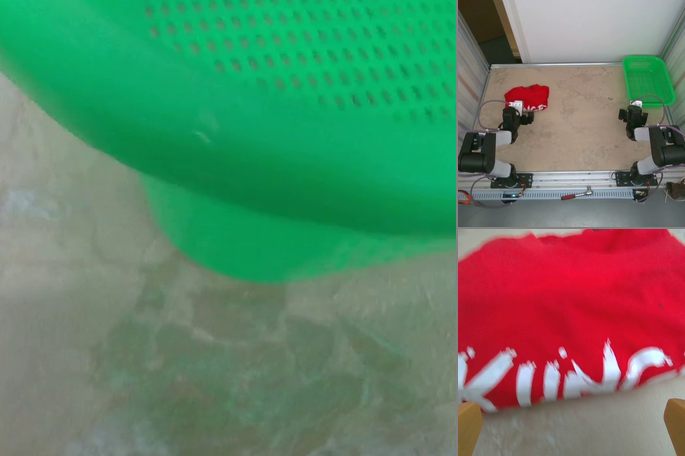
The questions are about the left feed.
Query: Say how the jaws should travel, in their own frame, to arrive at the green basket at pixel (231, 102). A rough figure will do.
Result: 0.00 m right, 0.06 m up, 0.01 m back.
